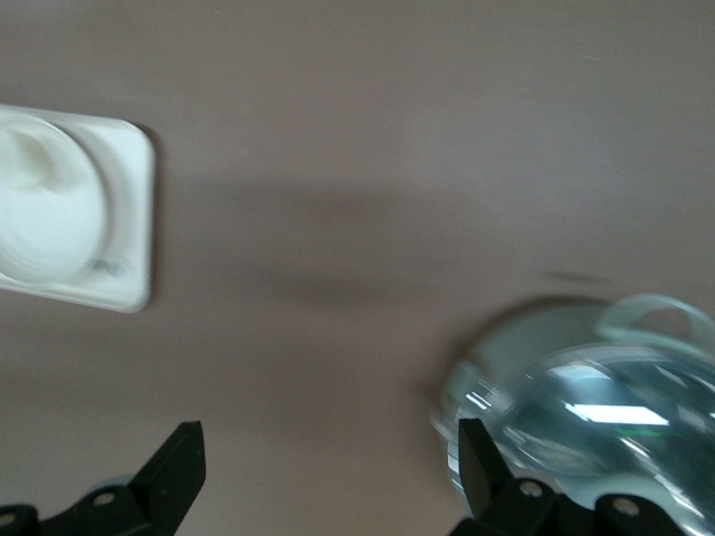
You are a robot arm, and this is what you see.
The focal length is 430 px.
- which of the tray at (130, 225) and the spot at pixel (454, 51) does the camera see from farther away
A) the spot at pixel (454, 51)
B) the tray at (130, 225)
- B
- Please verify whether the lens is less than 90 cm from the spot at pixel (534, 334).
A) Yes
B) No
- A
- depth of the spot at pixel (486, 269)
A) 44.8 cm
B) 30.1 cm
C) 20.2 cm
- A
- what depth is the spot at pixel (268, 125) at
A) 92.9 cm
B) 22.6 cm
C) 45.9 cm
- C
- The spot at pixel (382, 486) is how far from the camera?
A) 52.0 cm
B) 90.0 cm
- A
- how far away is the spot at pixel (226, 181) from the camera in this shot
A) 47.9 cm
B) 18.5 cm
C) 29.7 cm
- A
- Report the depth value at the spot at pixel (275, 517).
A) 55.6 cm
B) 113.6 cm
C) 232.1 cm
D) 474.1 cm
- A
